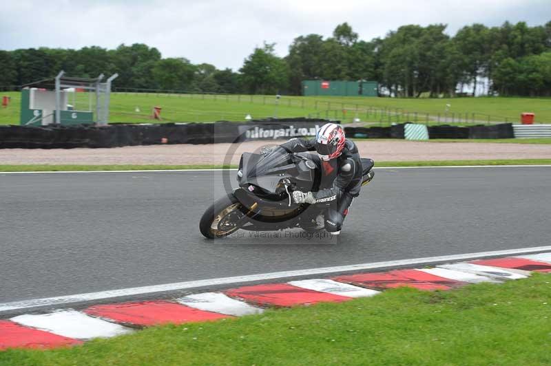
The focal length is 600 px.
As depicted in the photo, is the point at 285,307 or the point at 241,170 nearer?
the point at 285,307

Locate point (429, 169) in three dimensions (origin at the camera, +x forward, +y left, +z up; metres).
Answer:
(16.41, -4.20, 0.37)

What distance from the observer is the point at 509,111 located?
70.8m

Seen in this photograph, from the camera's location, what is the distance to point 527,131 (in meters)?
32.4

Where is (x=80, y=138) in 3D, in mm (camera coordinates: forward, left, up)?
(20000, 6491, 1477)

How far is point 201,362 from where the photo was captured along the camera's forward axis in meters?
3.61

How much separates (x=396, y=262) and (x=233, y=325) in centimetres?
296

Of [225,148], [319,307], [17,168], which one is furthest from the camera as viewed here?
[225,148]

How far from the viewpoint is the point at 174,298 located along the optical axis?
5152 mm

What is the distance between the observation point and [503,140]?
30141 millimetres

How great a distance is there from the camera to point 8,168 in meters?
14.1

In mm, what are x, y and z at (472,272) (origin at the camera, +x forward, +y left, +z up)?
(6363, -2087, -943)

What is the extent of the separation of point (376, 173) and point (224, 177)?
346 inches

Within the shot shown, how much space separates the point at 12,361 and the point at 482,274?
4.58 m

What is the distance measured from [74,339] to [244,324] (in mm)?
1167

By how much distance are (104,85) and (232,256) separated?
20.9 metres

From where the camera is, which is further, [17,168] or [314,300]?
[17,168]

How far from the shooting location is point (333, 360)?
3.72 meters

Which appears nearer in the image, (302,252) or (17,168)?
(302,252)

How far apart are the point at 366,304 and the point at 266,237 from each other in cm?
282

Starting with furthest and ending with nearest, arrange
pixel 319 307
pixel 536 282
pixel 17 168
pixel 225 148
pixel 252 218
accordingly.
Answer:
pixel 225 148 → pixel 17 168 → pixel 252 218 → pixel 536 282 → pixel 319 307

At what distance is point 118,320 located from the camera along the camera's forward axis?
4488 millimetres

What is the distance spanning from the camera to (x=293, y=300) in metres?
5.16
